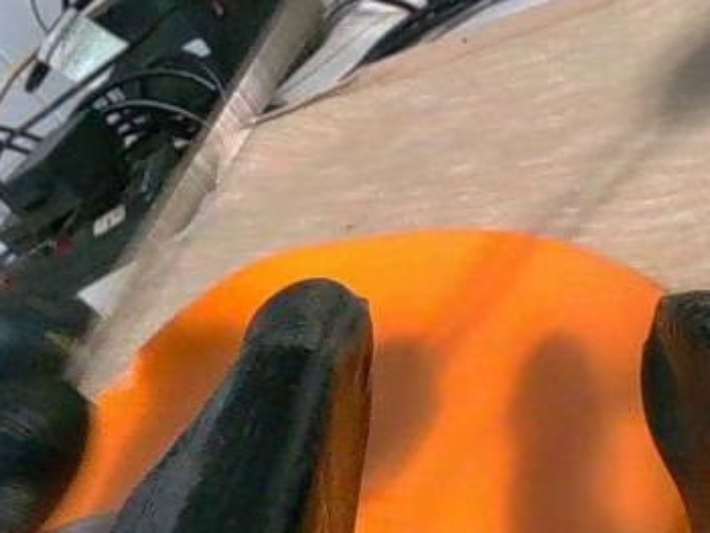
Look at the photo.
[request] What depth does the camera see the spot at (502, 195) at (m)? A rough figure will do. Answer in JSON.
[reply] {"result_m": 0.26}
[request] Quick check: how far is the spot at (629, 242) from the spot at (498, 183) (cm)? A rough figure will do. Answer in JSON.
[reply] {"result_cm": 8}
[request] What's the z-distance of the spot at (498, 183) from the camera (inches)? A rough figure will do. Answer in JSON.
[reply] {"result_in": 11}
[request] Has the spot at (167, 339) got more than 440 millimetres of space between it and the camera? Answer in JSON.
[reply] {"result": false}
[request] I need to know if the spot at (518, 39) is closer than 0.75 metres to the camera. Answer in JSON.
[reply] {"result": true}
